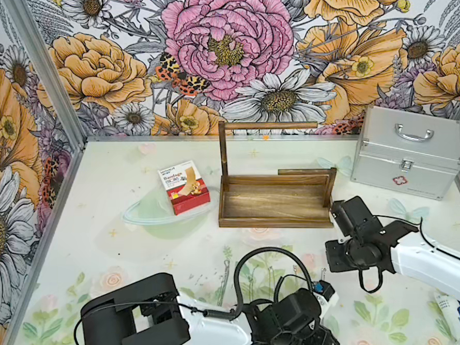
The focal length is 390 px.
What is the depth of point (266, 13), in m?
0.97
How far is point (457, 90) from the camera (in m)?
1.16
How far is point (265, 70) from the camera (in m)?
1.09
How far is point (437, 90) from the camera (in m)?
1.15
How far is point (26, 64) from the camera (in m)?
1.00
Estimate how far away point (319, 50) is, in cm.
103.9
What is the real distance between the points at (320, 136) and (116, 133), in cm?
66.5
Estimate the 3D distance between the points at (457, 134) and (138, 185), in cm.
87.7
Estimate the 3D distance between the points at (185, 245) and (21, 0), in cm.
70.6
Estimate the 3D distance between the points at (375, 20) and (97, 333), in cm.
91.6
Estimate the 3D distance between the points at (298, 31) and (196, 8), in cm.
26.1
